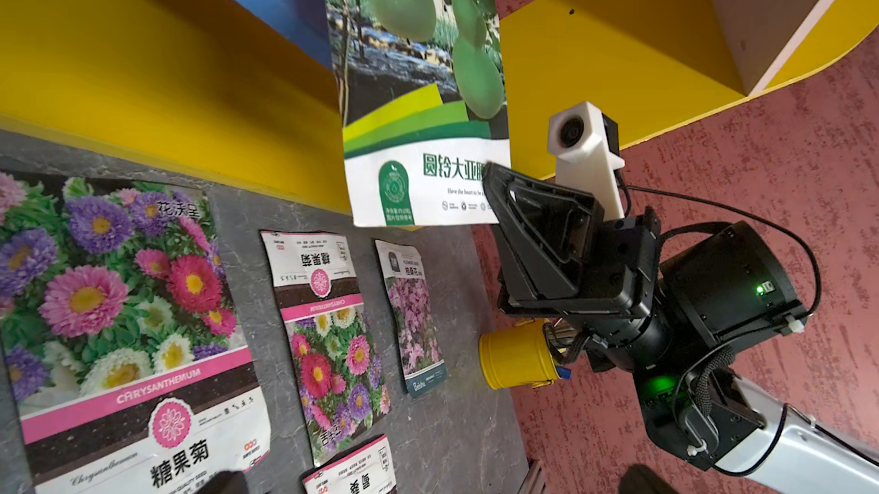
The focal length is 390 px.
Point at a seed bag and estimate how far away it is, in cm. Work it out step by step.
Position in the image: (399, 259)
Edge pixels: (397, 245), (428, 388)
Apparent size = √((428 − 397)² + (388 − 245)²) = 146 px
Physical size ≈ 16.6 cm
Depth = focal length × physical size / apparent size = 390 × 16.6 / 146 = 44.3 cm
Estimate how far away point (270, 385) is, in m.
0.27
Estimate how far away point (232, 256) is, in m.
0.27
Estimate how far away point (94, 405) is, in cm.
18.0
